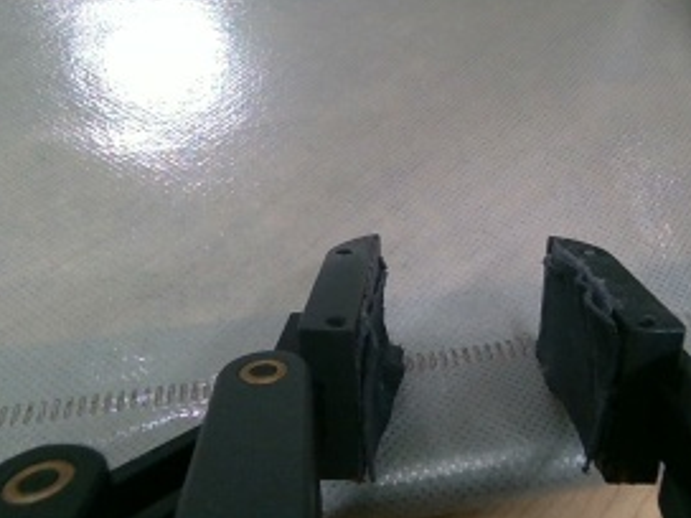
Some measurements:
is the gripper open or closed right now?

it's open

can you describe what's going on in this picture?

a dark two-fingered gripper is poised over a shiny, pale grey textured sheet with a line of stitching near its edge. a bright light reflects off the sheet at the upper left, and a bit of a wood-coloured surface shows at the bottom.

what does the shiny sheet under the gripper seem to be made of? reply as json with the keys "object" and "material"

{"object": "shiny sheet", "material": "plastic or vinyl-like fabric"}

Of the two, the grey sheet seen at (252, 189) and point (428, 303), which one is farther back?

The grey sheet seen at (252, 189), by depth.

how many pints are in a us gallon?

8 pints

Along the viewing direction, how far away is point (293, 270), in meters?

About 0.112 m.

